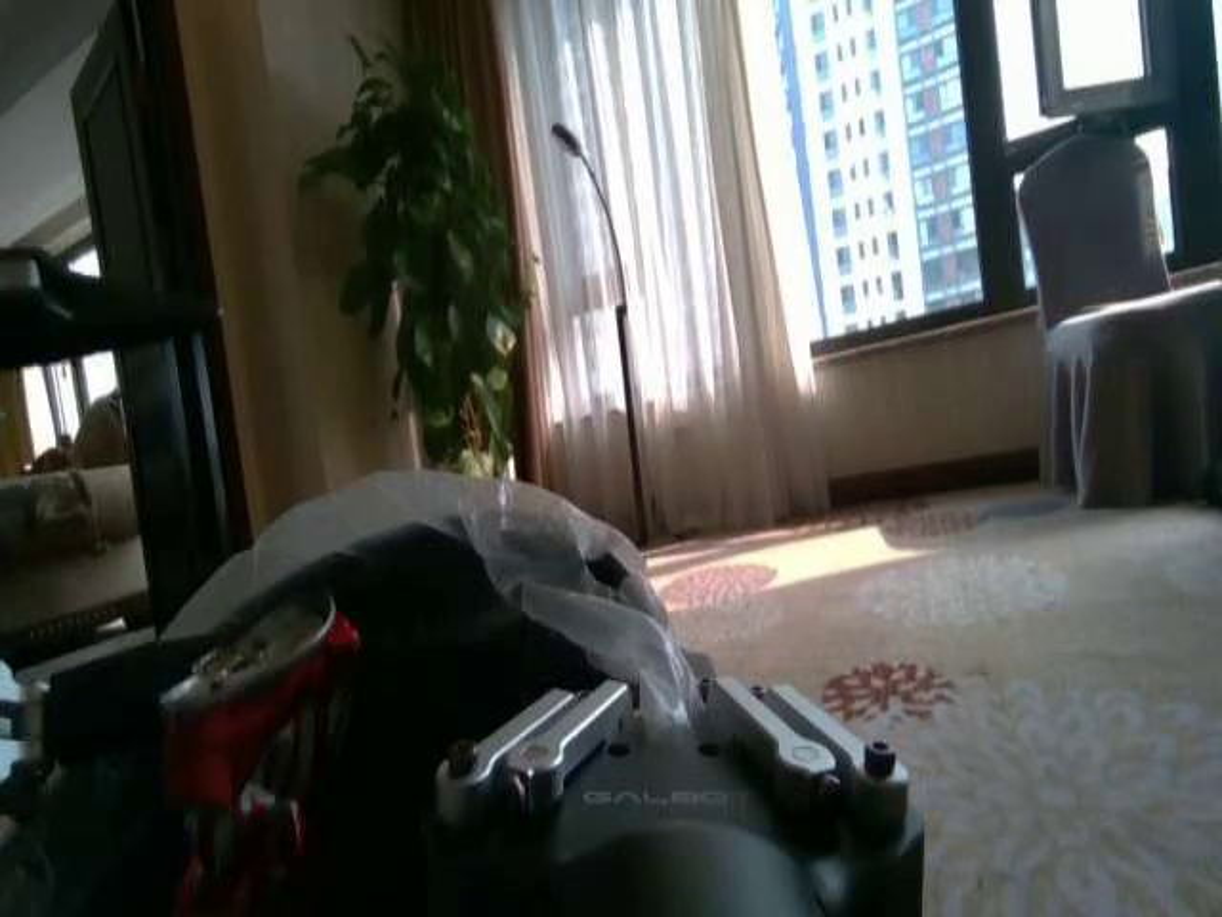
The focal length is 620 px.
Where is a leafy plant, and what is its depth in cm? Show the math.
Position in the image: (440, 247)
Endpoints: (346, 281), (506, 230)
Size in pixels = √((506 - 346)² + (281 - 230)²) = 168 px
Physical size ≈ 60.4 cm
Distance = focal length × physical size / size in pixels = 620 × 60.4 / 168 = 222.9 cm
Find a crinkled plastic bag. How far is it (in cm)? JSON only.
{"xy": [531, 539], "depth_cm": 22.3}
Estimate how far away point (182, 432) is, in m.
2.392
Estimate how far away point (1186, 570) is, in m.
1.190
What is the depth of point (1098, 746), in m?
0.759
